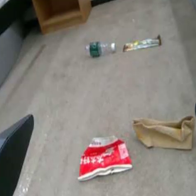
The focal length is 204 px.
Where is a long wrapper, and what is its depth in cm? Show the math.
Location: (142, 43)
Endpoints: (123, 49), (161, 39)
Span in the image = sqrt((161 - 123)^2 + (49 - 39)^2) = 39 px
Physical span: about 20.9 cm
Distance = focal length * physical span / span in the image = 204 * 20.9 / 39 = 109.3 cm
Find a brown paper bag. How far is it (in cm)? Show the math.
Location: (165, 132)
Endpoints: (135, 135), (193, 132)
Span in the image = sqrt((193 - 135)^2 + (135 - 132)^2) = 58 px
Physical span: about 16.9 cm
Distance = focal length * physical span / span in the image = 204 * 16.9 / 58 = 59.4 cm
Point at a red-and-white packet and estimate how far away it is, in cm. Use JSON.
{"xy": [105, 156], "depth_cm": 64.1}
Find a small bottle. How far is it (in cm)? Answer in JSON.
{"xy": [99, 48], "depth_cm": 116.3}
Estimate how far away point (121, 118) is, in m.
0.772
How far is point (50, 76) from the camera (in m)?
1.175
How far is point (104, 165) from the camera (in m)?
0.624
